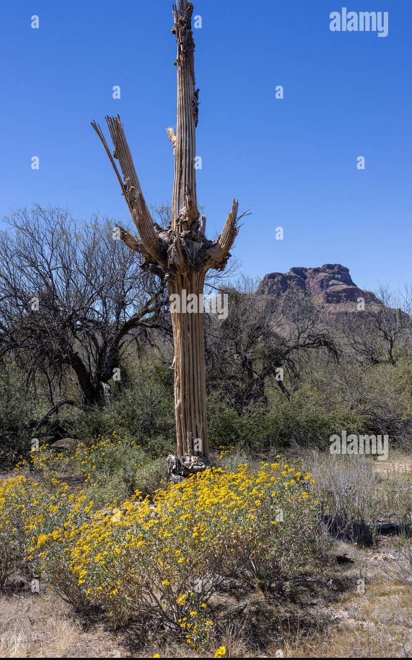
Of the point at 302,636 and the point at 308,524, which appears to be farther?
the point at 308,524

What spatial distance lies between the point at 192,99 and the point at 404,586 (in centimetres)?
648

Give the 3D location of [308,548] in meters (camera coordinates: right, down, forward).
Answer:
(1.02, 2.17, 4.95)

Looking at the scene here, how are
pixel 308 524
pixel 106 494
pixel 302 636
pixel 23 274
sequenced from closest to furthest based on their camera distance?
pixel 302 636 < pixel 308 524 < pixel 106 494 < pixel 23 274

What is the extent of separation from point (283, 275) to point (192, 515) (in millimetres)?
60181

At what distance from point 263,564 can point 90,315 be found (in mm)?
7868

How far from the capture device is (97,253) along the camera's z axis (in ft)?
38.9

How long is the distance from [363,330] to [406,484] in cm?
1320

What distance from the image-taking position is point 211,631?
3.77 meters

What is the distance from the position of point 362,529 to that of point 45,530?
3598mm

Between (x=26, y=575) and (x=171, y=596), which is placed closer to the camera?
(x=171, y=596)

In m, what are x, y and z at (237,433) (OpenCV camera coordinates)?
(0.66, 2.17, 10.46)

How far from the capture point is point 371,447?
11376mm

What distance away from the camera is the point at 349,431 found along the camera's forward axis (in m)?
11.6

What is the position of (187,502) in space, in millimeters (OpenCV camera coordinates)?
(-175, 1585, 4577)

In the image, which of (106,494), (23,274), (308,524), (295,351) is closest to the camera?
(308,524)

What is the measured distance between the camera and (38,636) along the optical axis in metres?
3.97

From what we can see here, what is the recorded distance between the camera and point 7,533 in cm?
504

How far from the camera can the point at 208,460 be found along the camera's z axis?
701 centimetres

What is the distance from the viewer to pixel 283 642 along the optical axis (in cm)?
383

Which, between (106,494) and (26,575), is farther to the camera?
(106,494)

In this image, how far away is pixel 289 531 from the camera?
4.53m

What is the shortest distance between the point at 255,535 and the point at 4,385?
763cm
